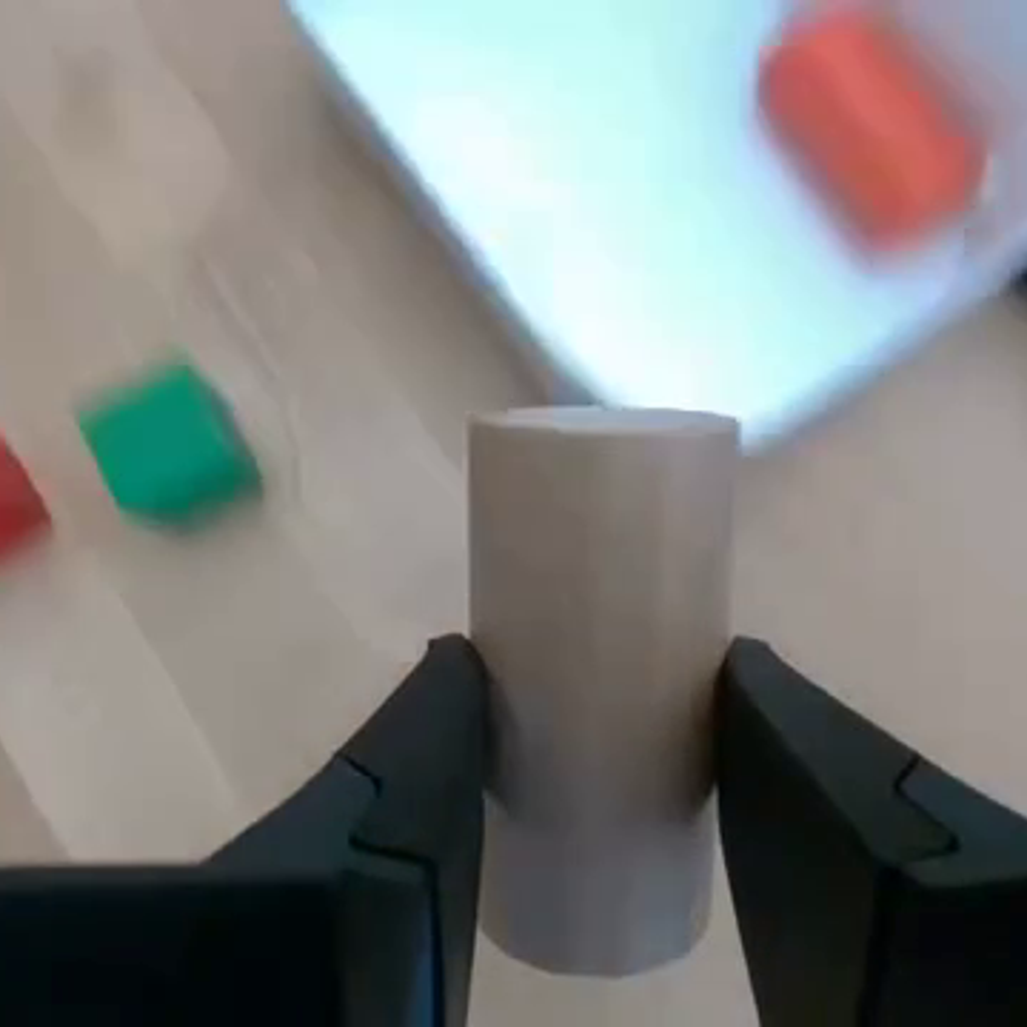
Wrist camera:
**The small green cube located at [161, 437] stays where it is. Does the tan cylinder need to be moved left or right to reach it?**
left

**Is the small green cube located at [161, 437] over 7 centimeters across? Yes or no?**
no

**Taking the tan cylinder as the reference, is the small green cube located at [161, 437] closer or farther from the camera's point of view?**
farther

